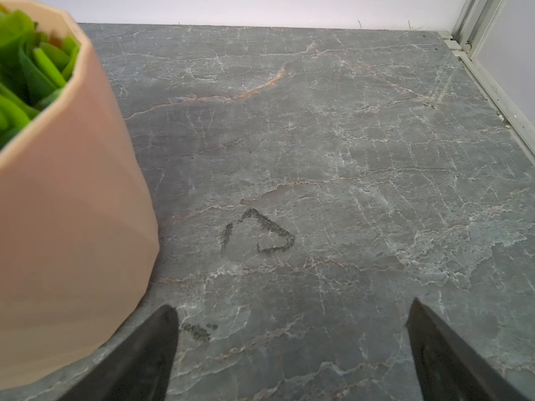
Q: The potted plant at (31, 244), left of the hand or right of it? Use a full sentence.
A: Horizontally, the potted plant at (31, 244) is offset from the gripper to the left.
